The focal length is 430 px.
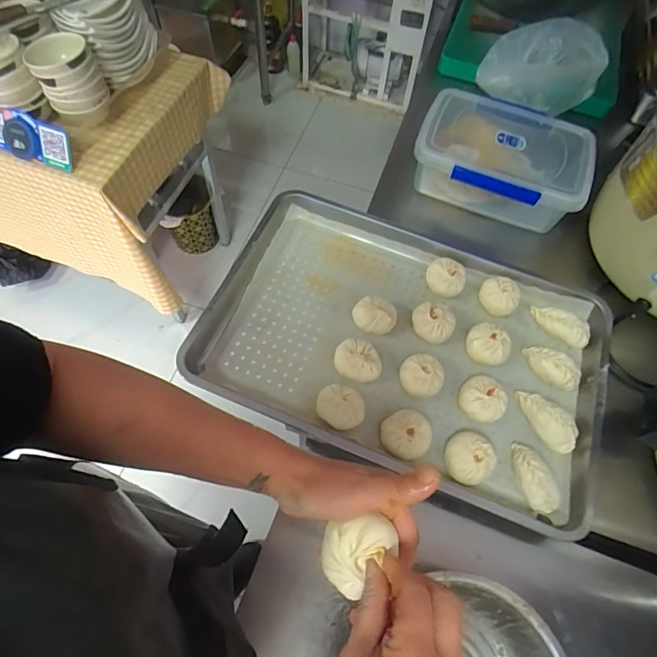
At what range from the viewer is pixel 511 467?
1.949 feet

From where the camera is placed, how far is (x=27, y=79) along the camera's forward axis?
883mm

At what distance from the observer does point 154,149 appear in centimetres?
104.3

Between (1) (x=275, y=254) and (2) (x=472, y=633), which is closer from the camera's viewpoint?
(2) (x=472, y=633)

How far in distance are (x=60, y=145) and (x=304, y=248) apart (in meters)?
0.606

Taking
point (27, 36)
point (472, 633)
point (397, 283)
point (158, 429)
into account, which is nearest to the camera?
point (158, 429)

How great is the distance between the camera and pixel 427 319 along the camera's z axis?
66.3cm

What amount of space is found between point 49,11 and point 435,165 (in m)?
0.892

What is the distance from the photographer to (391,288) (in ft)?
2.362

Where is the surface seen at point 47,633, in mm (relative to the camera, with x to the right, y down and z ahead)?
(-119, 129, 180)

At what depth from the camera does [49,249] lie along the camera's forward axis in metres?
1.289

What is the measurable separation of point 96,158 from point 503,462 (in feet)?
3.330

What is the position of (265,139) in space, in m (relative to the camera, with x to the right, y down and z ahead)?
(-0.311, -0.929, 2.093)

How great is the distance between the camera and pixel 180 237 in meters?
1.615

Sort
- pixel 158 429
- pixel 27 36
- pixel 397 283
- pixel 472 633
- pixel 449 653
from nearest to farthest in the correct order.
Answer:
pixel 449 653 < pixel 158 429 < pixel 472 633 < pixel 397 283 < pixel 27 36

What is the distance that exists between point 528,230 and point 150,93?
95.1 centimetres

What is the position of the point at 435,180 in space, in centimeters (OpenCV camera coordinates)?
(20.0, -27.7, 79.7)

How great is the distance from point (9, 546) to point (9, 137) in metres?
1.062

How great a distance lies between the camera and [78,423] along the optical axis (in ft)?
1.066

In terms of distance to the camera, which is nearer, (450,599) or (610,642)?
(450,599)

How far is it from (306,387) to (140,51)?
0.957 m

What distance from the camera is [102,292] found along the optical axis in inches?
60.37

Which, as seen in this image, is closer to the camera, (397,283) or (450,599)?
(450,599)
